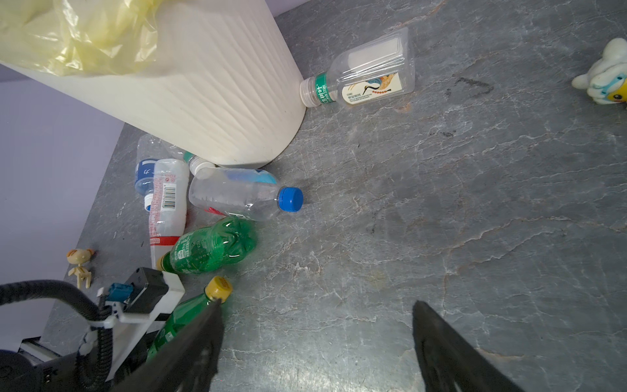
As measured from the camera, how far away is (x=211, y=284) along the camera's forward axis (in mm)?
288

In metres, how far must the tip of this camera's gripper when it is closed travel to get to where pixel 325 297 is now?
0.187

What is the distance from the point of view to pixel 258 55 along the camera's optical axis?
25.7 cm

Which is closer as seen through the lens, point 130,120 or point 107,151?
point 130,120

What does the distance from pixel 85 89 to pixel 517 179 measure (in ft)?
1.388

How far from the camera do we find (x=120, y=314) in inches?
8.77

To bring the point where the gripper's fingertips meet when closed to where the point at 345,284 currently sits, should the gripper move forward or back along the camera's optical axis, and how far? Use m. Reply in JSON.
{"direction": "forward", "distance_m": 0.167}

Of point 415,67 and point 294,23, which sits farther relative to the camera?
point 294,23

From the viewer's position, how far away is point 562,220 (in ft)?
0.662

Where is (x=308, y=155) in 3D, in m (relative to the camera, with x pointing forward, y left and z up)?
(0.343, 0.013, 0.048)

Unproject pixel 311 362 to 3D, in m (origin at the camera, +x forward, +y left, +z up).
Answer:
(0.250, 0.006, -0.185)

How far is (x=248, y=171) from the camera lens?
302mm

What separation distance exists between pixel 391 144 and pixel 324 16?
311mm

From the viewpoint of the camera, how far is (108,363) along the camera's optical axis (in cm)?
21.7

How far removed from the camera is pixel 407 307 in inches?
9.03

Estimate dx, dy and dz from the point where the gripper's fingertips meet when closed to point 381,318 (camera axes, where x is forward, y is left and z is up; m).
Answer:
(0.141, -0.070, -0.080)

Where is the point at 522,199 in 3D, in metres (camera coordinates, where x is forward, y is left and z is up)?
(0.218, -0.204, -0.010)

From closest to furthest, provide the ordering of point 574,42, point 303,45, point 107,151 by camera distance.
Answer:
point 574,42
point 303,45
point 107,151

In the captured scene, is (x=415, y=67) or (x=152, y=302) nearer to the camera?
(x=152, y=302)

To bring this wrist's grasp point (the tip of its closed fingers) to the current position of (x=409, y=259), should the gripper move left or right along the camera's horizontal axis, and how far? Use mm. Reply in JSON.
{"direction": "right", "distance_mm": 103}

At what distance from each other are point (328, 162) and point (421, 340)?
25.6cm

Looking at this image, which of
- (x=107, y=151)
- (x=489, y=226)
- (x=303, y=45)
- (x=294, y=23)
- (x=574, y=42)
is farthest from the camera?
(x=107, y=151)

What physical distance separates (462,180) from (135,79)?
1.111ft

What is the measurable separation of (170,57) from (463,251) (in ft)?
1.077

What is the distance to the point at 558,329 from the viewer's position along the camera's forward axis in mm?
182

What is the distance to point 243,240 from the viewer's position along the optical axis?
1.004 ft

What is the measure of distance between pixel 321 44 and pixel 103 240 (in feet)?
2.088
